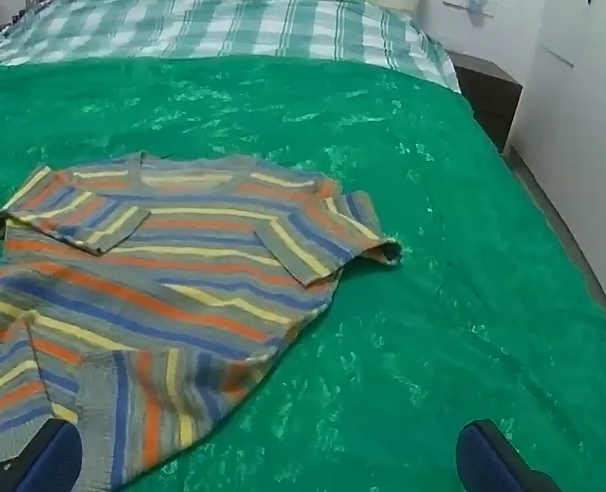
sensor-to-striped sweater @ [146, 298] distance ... 15 inches
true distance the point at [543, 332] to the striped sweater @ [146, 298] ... 16 inches
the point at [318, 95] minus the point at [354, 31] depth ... -20 inches
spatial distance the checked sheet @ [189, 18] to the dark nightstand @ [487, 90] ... 47 inches
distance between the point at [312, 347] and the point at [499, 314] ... 9 inches
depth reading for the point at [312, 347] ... 15 inches
